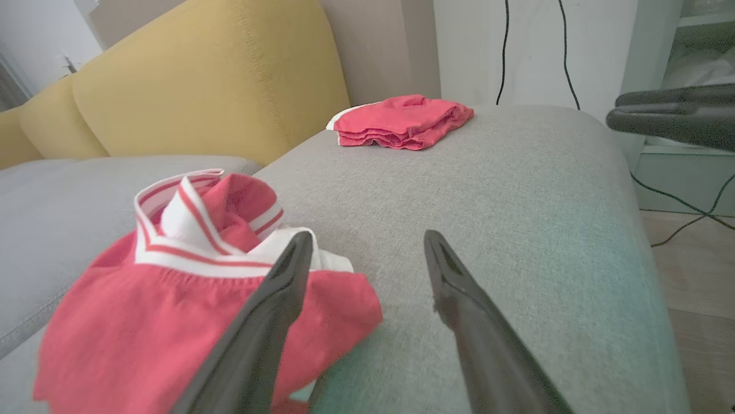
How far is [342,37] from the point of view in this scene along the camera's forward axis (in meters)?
0.74

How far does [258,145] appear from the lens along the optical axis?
0.68m

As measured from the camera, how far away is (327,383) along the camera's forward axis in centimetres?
15.1

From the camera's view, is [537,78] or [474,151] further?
[537,78]

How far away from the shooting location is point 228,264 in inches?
5.22

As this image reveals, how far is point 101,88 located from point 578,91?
159.4 centimetres

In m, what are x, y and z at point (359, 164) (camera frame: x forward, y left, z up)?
(0.372, 0.011, 0.074)

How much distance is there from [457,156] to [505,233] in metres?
0.14

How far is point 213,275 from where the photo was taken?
0.410ft

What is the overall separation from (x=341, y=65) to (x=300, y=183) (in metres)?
0.57

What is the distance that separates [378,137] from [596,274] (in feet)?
0.96

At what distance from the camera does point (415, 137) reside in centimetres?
36.4

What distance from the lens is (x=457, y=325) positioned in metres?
0.08

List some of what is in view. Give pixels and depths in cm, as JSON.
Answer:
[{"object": "yellow backrest", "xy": [219, 75], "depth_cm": 61.7}]

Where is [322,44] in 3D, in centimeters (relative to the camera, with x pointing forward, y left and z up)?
(67.1, 10.8, 42.4)

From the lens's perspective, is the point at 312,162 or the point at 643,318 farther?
the point at 312,162

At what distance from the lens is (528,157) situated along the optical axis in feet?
1.02

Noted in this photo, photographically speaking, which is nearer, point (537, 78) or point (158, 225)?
point (158, 225)
